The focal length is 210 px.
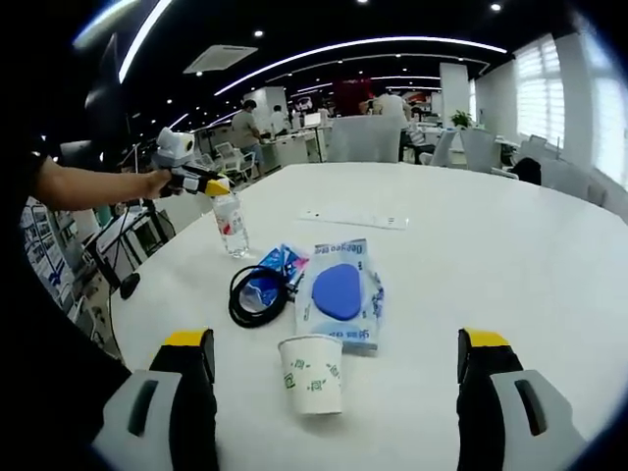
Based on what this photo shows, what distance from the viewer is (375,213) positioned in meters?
0.56

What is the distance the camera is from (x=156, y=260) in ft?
1.68

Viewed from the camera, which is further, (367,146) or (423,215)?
(367,146)

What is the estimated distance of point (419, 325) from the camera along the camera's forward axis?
0.882 feet

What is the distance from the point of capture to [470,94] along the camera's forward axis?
3499 mm

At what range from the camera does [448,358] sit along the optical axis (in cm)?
21.3

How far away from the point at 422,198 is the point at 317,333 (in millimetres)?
534

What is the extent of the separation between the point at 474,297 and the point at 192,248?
718mm

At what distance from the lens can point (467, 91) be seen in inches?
137.49

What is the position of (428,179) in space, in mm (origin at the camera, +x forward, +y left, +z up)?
(770, -408, 250)

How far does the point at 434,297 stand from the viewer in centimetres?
30.5

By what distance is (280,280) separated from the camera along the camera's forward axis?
0.35m

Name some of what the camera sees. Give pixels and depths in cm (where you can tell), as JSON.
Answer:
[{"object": "paper cup", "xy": [312, 373], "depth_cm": 18.1}, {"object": "coiled black cable", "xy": [257, 294]}, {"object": "blue packet", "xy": [278, 263], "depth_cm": 41.5}, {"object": "upright water bottle", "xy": [231, 224]}, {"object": "white oval counter", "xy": [510, 255]}]

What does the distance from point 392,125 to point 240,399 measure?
129.0 centimetres

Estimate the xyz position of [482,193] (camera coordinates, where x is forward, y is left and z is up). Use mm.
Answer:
(618, -575, 172)

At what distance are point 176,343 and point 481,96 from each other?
6329mm

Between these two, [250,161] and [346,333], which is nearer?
[346,333]

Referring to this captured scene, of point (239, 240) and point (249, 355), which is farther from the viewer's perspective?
point (239, 240)
